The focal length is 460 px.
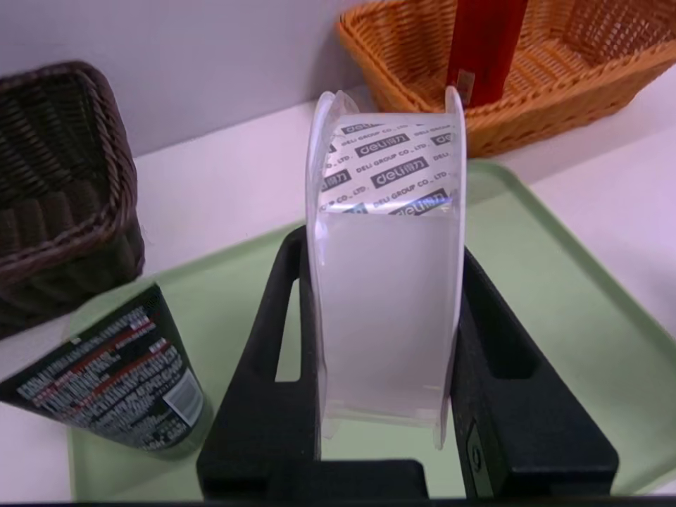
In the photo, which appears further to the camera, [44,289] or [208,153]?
[208,153]

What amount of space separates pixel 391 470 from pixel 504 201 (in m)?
0.340

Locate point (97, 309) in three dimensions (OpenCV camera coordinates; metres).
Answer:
(-0.181, 0.042, 0.340)

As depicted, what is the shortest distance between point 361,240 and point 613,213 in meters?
0.329

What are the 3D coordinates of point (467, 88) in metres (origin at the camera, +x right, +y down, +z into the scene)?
(0.121, -0.153, 0.421)

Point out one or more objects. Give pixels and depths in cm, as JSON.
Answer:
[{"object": "white roll", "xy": [386, 281], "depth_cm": 13.1}, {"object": "green tray", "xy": [593, 317], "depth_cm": 31.7}, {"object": "black tube", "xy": [115, 381], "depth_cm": 21.5}]

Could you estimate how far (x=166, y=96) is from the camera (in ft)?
1.388

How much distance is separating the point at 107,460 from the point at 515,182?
367mm

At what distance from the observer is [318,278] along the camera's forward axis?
5.27 inches

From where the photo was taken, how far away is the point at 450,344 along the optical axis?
13.2 centimetres

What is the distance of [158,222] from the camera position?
40.2cm

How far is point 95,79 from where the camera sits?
35.1 centimetres

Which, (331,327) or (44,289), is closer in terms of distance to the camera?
(331,327)

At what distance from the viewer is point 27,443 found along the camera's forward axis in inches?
11.53

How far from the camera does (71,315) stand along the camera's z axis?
348 millimetres

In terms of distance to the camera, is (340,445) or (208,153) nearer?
(340,445)

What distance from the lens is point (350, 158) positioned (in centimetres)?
14.2

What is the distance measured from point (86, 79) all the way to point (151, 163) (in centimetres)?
10.9
